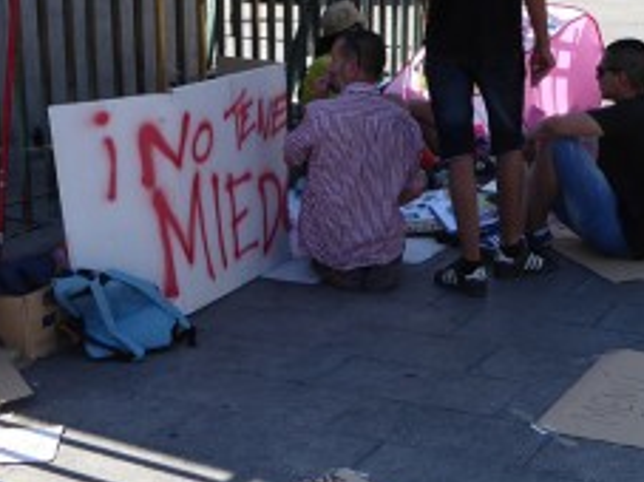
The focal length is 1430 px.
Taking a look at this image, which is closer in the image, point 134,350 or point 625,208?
point 134,350

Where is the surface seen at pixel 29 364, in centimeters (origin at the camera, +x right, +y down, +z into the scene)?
(-105, 44, 505)

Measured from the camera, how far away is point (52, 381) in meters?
4.91

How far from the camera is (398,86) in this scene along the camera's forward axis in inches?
320

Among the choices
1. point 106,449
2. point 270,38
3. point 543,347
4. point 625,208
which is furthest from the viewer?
point 270,38

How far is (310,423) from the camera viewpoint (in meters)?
4.51

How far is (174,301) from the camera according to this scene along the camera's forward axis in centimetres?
560

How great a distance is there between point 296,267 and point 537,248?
1.07 m

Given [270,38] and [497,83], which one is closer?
[497,83]

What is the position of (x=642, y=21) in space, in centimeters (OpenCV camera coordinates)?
(342, -234, 1561)

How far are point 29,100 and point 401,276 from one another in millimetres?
2902

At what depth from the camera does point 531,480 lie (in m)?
4.08

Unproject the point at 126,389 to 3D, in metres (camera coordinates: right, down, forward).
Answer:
(-0.67, 0.51, 4.83)

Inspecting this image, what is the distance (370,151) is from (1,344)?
170cm

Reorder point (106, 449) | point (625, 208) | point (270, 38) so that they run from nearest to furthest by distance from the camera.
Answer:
point (106, 449)
point (625, 208)
point (270, 38)

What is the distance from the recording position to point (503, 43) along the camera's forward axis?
5.86m

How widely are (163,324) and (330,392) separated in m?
0.82

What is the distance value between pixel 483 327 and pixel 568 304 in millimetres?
471

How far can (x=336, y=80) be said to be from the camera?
6.11 meters

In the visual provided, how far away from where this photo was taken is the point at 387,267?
19.5 feet

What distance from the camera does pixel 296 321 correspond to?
5.58m

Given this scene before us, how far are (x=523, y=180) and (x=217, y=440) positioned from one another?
7.40ft

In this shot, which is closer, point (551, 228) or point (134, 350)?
point (134, 350)
